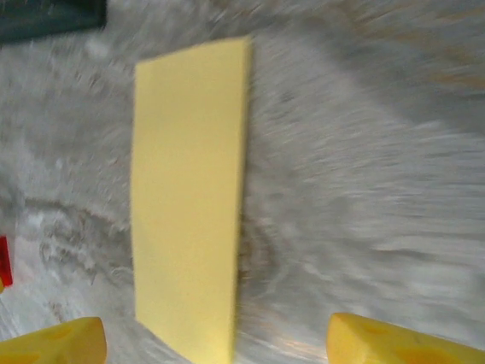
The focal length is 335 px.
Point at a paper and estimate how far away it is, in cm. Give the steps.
Pixel: (188, 196)
Edges: (178, 353), (194, 47)
Apparent size = √((194 - 178)² + (353 - 47)²) = 306 px
Real size ≈ 20.8 cm
Depth = focal length · real size / apparent size = 335 · 20.8 / 306 = 22.8 cm
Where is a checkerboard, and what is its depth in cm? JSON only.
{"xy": [24, 21], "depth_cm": 25.7}
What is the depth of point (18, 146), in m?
0.366
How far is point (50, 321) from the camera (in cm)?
36.2
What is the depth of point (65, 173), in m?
0.309
